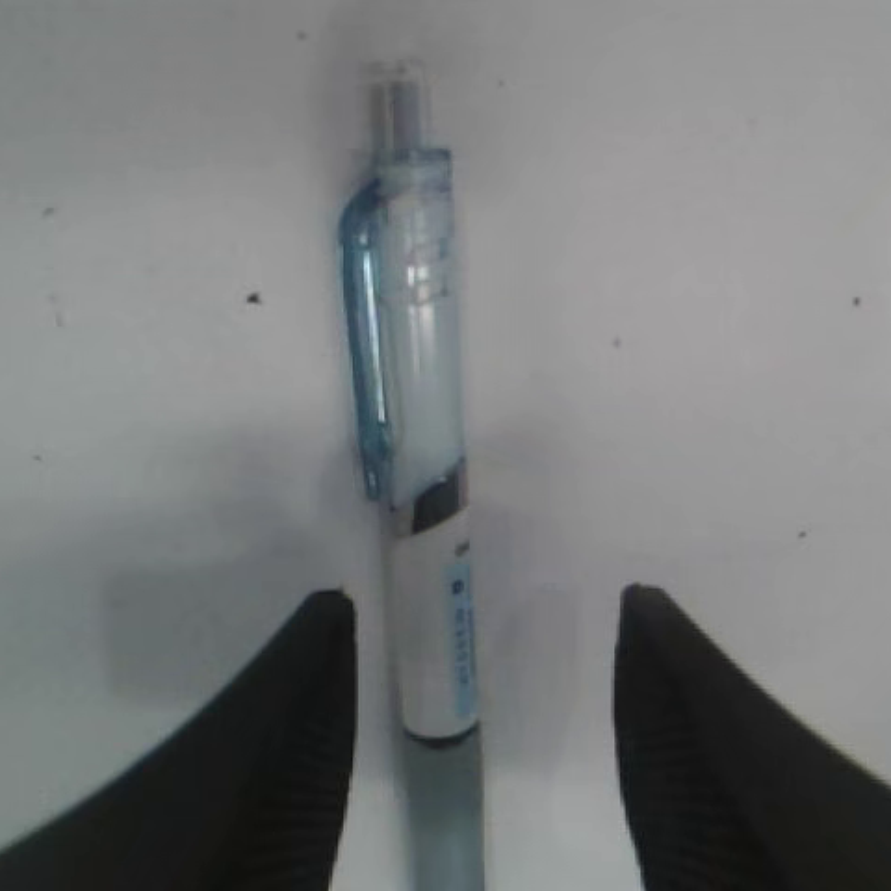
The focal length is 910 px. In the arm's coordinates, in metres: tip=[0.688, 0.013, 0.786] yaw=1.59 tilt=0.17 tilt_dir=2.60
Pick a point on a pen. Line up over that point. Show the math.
Pen: pixel (398, 223)
Where the gripper would land: (479, 615)
Gap right in the image ≈ -0.011 m
Gap up in the image ≈ 0.055 m
Image right, in the arm's axes = (cos(yaw), sin(yaw)) = (cos(1.59), sin(1.59)) = (-0.019, 1.000)
Image up, in the arm's axes = (-sin(yaw), cos(yaw)) = (-1.000, -0.019)
Move = gap right × image right + gap up × image up = -0.011 × (-0.019, 1.000) + 0.055 × (-1.000, -0.019) = (-0.055, -0.012) m
New position = tip + move = (0.688, 0.013) + (-0.055, -0.012) = (0.633, 0.001) m
Length of the move = √((-0.055)² + (-0.012)²) = 0.056 m
Lined up before moving (within 0.02 m)? 0.056 ≥ 0.02, so no
